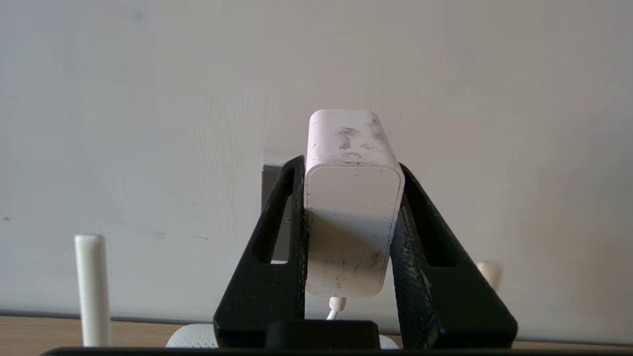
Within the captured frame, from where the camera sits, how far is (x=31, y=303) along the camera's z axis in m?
0.291

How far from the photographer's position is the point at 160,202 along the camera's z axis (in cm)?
24.6

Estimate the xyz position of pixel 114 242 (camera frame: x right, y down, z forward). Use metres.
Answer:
(-0.166, 0.050, 0.262)

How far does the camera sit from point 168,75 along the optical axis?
0.204m

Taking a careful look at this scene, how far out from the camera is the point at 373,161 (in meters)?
0.090

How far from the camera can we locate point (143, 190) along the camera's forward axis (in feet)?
0.786

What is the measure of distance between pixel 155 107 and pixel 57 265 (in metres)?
0.176

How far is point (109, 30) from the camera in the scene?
190 mm

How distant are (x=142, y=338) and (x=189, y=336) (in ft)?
0.179

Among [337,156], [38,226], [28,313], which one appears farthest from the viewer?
[28,313]

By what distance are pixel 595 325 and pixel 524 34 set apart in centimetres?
34.2

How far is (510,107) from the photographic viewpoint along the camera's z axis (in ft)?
0.758

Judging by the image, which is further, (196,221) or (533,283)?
(533,283)

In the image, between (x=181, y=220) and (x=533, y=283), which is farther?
(x=533, y=283)

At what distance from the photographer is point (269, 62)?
0.205 m

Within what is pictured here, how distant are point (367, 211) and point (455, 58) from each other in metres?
0.168

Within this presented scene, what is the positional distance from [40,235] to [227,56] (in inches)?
8.32

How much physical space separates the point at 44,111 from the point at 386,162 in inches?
9.23

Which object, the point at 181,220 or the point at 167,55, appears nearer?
the point at 167,55

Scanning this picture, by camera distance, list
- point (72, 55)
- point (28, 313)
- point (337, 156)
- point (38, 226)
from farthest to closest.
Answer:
1. point (28, 313)
2. point (38, 226)
3. point (72, 55)
4. point (337, 156)

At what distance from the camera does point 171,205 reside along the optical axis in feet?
0.810

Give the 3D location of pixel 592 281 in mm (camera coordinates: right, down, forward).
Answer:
(283, 103, 324)

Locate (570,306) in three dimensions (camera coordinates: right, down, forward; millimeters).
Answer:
(273, 134, 340)
